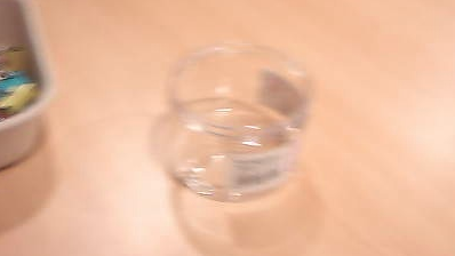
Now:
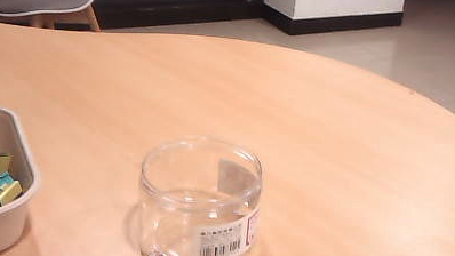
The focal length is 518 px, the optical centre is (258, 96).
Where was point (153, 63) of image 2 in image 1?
out of view
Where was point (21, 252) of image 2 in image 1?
[35, 164]
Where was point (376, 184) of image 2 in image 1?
[437, 101]
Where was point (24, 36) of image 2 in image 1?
out of view
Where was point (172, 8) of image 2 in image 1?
out of view
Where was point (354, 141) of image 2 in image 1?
[414, 45]
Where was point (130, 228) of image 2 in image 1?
[156, 141]
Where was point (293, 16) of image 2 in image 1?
out of view
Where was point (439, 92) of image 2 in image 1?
out of view
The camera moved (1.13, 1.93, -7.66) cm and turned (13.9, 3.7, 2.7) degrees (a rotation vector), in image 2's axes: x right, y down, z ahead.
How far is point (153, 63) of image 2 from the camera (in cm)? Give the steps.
Match in image 1: out of view, so can't triangulate
Depth by eye ≈ 80.2 cm
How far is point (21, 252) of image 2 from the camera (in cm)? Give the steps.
Match in image 1: (35, 164)
Lens distortion: small
Corrected for the turn = (35, 164) rotated by (-13.9, -3.7, -2.7) degrees = (-16, 316)
Shift in y = 316 - 252 = 64 px
Pixels from centre = 316 - 96 = 220 px
Depth = (focal length · move down - pixels from centre · move ahead) / shift = (518 · 1.93 - 220 · (-7.66)) / 64 = (999.74 - (-1685.2)) / 64 = 2684.94 / 64 = 42.0 cm
